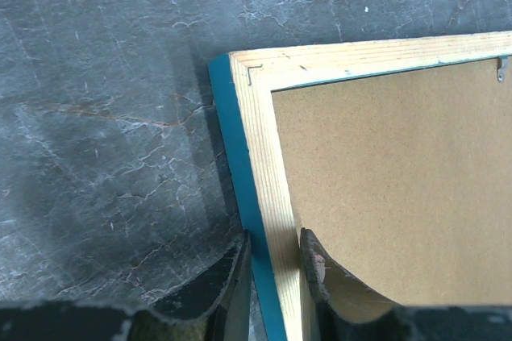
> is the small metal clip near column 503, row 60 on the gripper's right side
Yep
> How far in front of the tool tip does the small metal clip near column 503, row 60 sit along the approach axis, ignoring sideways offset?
0.136 meters
